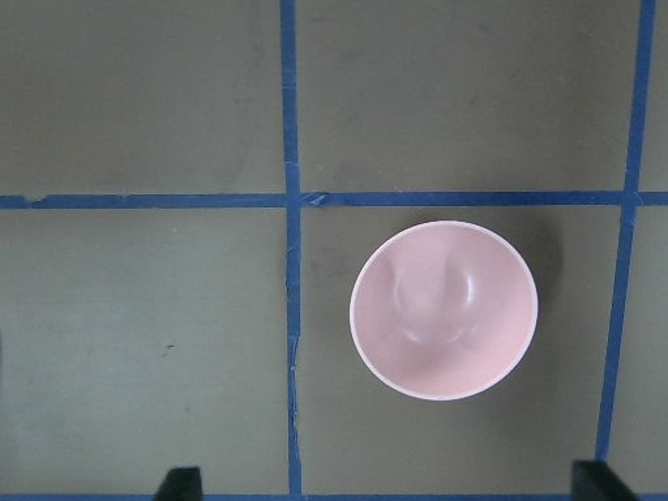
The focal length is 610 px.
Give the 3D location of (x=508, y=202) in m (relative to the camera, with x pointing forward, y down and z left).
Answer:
(0.419, -0.033, -0.120)

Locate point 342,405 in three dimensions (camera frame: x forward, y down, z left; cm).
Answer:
(45.1, 11.6, -0.6)

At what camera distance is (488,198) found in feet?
1.375

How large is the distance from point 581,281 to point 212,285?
0.263m

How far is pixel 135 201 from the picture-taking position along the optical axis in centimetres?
42.1

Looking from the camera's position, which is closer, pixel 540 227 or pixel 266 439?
pixel 540 227

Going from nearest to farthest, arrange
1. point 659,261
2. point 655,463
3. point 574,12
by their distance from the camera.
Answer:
point 574,12 → point 659,261 → point 655,463

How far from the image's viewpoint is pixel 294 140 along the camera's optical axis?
0.412 m

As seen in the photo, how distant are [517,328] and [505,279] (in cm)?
3.2

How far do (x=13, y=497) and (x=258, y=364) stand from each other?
0.224 meters

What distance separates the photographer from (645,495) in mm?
462

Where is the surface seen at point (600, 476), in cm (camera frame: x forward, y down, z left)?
(13.4, 5.0, -5.9)

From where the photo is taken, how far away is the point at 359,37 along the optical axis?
1.305 feet

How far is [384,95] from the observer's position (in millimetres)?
405

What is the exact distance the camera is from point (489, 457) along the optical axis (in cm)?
45.8

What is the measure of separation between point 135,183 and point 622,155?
0.334 metres

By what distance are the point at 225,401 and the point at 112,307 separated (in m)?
0.107

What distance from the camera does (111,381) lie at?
448 millimetres

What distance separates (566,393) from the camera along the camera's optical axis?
17.59 inches

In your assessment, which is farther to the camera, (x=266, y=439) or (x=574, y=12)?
(x=266, y=439)

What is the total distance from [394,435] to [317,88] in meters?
0.259

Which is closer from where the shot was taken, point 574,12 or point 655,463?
point 574,12

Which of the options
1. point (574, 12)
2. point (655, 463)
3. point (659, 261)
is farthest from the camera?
point (655, 463)
